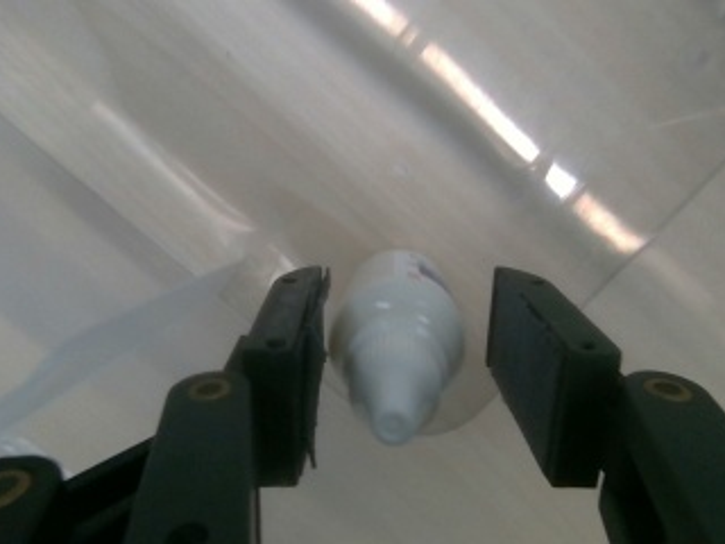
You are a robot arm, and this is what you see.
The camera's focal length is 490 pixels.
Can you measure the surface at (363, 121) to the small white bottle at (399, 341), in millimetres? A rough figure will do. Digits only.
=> 91
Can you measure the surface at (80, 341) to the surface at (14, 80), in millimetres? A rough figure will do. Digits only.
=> 86
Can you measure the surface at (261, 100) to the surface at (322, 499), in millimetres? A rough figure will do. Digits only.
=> 137
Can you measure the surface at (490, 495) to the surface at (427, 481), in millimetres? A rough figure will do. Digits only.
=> 23
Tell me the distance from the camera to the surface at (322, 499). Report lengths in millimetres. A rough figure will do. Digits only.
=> 176
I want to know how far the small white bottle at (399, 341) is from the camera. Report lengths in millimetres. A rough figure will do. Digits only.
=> 78
